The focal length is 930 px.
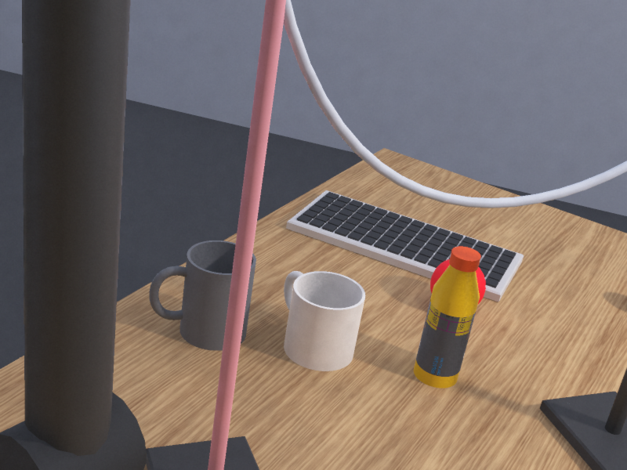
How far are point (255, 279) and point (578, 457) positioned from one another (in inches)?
16.89

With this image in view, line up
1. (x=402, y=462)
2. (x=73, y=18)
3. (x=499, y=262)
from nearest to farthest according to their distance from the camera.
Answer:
(x=73, y=18) → (x=402, y=462) → (x=499, y=262)

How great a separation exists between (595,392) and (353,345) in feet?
0.902

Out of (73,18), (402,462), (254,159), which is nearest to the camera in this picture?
(73,18)

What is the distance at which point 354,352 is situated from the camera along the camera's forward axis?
1.023 m

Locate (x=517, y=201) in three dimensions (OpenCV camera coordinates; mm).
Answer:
(164, -27, 745)

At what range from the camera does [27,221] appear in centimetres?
47.6

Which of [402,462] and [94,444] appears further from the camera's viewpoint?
[402,462]

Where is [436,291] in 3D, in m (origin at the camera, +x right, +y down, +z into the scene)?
(0.127, 0.058, 0.950)

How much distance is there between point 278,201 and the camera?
2942 mm

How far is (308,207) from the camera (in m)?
1.297

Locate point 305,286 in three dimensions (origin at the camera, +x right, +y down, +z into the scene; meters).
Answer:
(-0.009, 0.056, 1.009)

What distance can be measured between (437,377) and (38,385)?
55.0 centimetres

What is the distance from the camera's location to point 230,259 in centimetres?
101.3

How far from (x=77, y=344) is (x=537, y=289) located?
0.828m

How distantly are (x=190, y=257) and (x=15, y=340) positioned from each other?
1261 mm

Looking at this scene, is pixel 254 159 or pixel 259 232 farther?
pixel 259 232

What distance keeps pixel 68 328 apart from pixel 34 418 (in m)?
0.070

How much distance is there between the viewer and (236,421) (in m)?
0.889

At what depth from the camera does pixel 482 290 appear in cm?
110.2

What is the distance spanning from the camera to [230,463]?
0.814 m

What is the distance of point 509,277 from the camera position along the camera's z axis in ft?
3.942
